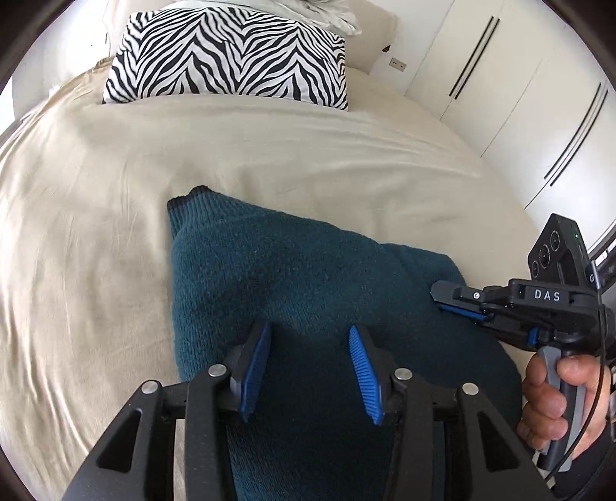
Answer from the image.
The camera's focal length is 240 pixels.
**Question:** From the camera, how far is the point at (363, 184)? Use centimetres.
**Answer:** 26.2 cm

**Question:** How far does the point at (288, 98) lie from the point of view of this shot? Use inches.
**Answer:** 17.2 in

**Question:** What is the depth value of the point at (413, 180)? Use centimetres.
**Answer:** 31.0 cm

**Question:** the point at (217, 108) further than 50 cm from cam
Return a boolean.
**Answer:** False

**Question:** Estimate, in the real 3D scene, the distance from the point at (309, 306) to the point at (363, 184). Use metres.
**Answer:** 0.185 m

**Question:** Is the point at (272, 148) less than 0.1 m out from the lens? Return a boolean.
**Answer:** False

